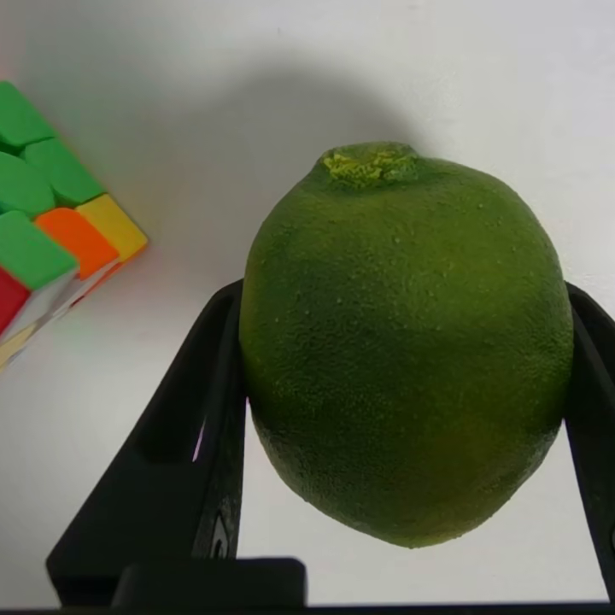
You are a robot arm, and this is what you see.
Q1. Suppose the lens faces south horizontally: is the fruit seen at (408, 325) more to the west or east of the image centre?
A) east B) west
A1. B) west

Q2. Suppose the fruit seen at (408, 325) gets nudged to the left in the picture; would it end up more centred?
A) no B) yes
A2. B) yes

